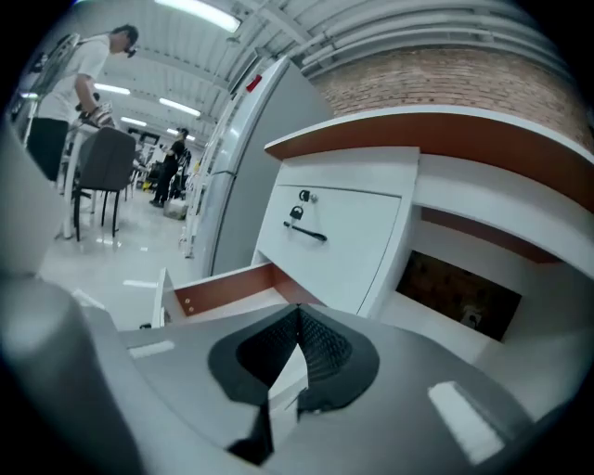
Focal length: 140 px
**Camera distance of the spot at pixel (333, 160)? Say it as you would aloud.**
Two hundred thirty-eight millimetres.

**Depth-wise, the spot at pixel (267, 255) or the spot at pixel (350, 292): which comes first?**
The spot at pixel (350, 292).

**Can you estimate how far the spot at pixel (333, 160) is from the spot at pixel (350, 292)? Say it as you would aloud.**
Two hundred twenty-eight millimetres.

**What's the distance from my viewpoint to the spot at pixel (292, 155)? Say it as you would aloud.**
Three hundred twenty-two millimetres.

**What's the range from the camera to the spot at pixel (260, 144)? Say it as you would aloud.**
Six hundred sixteen millimetres.

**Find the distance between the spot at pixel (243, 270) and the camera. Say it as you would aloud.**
Three hundred fifty-eight millimetres.

